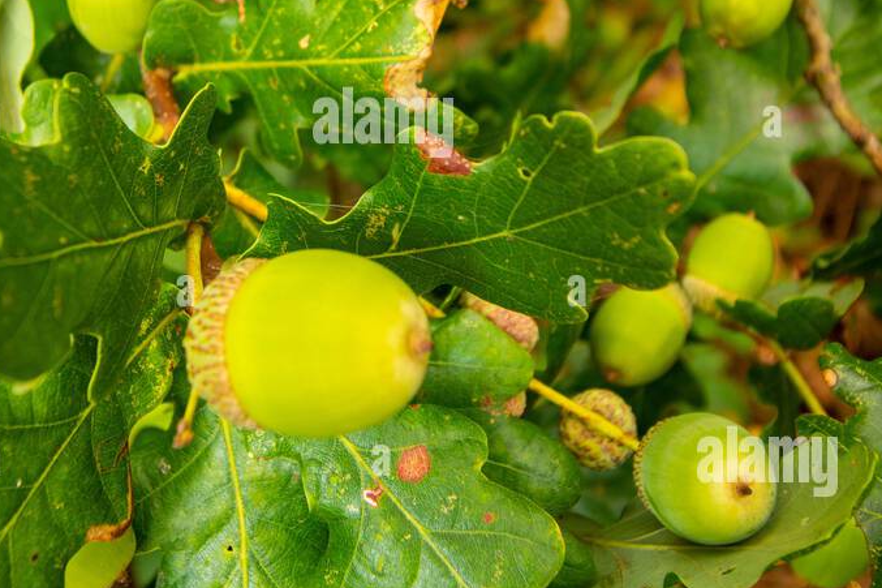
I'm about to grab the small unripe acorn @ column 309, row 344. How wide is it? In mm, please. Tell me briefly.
The small unripe acorn @ column 309, row 344 measures 19mm across.
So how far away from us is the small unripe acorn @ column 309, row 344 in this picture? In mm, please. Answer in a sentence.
Seen from the camera, the small unripe acorn @ column 309, row 344 lies at a depth of 172mm.
